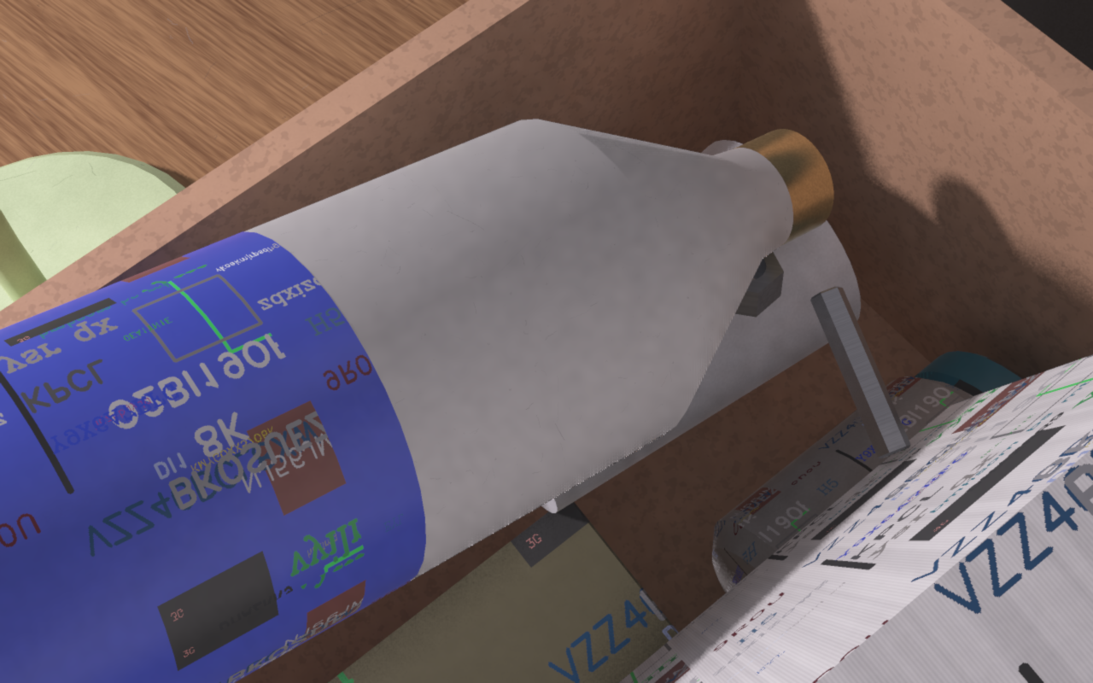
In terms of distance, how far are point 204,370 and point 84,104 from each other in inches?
14.53

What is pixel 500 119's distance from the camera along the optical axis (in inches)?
16.35

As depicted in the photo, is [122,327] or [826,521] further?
[826,521]

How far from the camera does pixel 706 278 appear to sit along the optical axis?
1.094ft

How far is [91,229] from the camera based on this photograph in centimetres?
54.8

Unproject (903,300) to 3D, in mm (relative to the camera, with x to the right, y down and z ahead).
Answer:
(125, -14, 493)

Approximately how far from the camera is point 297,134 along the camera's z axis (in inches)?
14.56

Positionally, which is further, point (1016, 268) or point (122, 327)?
point (1016, 268)

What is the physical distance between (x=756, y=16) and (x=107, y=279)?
224mm

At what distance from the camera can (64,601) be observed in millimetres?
251

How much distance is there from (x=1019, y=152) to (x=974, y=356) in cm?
7.3

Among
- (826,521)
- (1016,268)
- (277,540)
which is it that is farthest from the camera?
(1016,268)

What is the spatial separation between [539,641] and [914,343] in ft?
0.599

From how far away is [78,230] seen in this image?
0.548 m

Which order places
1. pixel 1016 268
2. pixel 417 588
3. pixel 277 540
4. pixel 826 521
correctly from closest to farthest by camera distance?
pixel 277 540 < pixel 826 521 < pixel 1016 268 < pixel 417 588

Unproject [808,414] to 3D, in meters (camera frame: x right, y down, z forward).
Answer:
(0.093, 0.026, 0.501)

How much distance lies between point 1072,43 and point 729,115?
0.811 feet

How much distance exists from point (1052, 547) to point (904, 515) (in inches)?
2.86

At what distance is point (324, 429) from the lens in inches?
10.89

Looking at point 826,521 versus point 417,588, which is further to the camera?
point 417,588

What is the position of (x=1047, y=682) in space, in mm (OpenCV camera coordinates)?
(71, 48, 200)

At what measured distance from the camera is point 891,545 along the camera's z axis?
25.5 centimetres

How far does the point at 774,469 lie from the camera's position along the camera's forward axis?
492 millimetres
